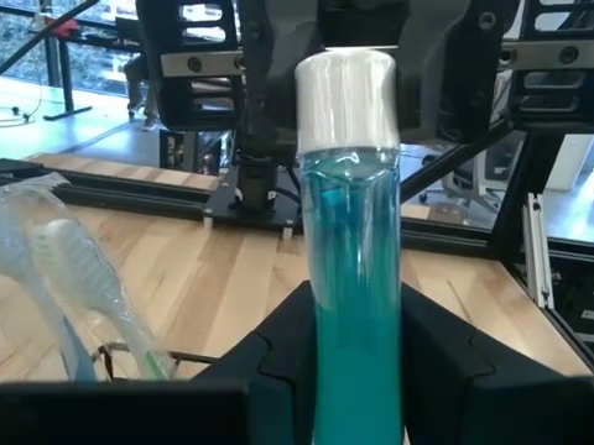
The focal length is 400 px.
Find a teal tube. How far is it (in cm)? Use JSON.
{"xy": [352, 223], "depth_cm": 8.0}
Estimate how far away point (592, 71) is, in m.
0.148
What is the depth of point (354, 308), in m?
0.079
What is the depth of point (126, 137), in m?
3.378
